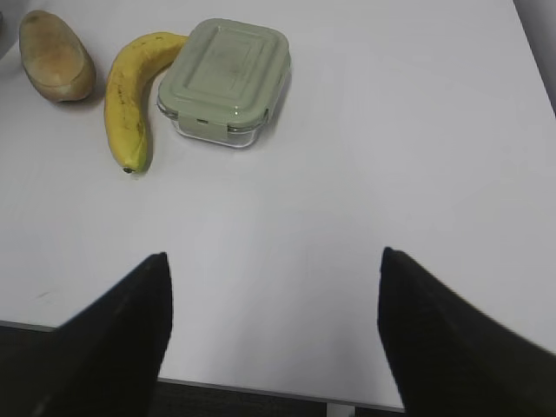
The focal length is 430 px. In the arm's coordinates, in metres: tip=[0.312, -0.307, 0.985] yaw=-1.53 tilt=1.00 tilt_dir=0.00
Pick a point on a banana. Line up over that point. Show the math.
Banana: pixel (153, 51)
Where the gripper would land: (249, 398)
Gap right in the picture ≈ -0.111 m
Gap up in the picture ≈ 0.336 m
Picture right, in the arm's axes = (cos(yaw), sin(yaw)) = (cos(-1.53), sin(-1.53)) = (0.041, -0.999)
Picture up, in the arm's axes = (-sin(yaw), cos(yaw)) = (0.999, 0.041)
Move = gap right × picture right + gap up × picture up = -0.111 × (0.041, -0.999) + 0.336 × (0.999, 0.041) = (0.331, 0.125) m
Goal = tip + move = (0.312, -0.307) + (0.331, 0.125) = (0.643, -0.182) m
Length of the move = √(0.331² + 0.125²) = 0.354 m
Lined up already (within 0.02 m)? 0.354 ≥ 0.02, so no
